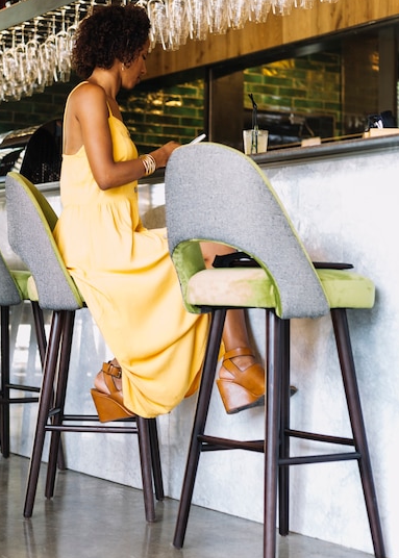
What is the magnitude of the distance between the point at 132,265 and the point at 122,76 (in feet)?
2.21

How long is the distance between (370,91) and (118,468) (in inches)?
147

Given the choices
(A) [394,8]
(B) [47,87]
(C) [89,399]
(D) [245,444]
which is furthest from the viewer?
(B) [47,87]

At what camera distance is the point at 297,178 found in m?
2.83

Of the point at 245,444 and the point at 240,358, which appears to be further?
the point at 240,358

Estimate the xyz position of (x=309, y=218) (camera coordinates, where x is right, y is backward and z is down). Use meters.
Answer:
(0.32, -2.79, -0.17)

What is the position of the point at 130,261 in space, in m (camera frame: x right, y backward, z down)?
(-0.21, -2.95, -0.05)

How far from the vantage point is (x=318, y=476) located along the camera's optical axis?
2727mm

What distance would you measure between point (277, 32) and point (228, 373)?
3.77 m

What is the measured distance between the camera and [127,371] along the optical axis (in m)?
2.91

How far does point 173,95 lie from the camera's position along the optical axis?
7.16 metres

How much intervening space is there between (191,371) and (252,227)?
2.60ft

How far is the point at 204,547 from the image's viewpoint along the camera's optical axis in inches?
103

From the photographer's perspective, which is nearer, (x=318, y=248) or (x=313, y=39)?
(x=318, y=248)

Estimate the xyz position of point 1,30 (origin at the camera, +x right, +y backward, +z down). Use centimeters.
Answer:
(-99, -485, -124)

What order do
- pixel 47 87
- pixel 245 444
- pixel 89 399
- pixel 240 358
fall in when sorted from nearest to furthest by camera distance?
pixel 245 444 → pixel 240 358 → pixel 89 399 → pixel 47 87

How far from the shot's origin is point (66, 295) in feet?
9.71

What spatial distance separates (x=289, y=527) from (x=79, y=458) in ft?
3.82

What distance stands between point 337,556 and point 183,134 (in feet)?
16.5

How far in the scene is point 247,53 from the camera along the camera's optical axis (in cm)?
632

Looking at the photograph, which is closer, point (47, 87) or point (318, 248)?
point (318, 248)

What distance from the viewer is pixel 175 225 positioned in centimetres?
244

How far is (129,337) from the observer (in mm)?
2909
